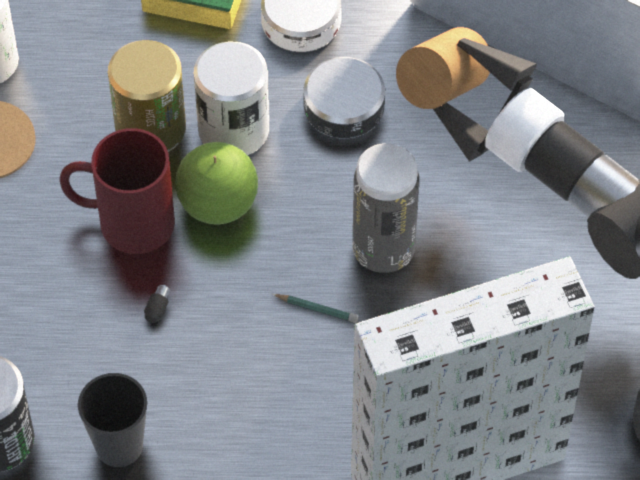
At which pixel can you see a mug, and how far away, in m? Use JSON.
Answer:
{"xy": [128, 210], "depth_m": 2.342}

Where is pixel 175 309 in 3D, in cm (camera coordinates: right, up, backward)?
(-14.4, -6.9, -237.9)

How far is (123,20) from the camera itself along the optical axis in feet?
8.418

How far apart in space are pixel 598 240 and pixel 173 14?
0.578 metres

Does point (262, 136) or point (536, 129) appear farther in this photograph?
point (262, 136)

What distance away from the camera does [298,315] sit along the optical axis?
93.51 inches

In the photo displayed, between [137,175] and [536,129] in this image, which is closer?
[536,129]

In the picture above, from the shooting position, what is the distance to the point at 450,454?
7.181 feet

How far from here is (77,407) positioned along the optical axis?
232.2 centimetres

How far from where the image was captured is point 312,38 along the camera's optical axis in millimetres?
2521

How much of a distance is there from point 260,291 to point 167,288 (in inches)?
3.68

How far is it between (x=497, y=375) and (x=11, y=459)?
19.37 inches

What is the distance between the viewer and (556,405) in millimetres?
2181

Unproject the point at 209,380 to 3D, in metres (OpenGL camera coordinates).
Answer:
(-0.108, -0.138, -2.337)

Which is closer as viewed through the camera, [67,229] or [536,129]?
[536,129]

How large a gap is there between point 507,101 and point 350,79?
0.265 m

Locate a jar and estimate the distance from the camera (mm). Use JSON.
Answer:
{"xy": [385, 208], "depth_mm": 2291}

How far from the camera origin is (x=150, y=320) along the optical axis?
236.3 centimetres

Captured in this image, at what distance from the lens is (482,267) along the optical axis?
94.65 inches
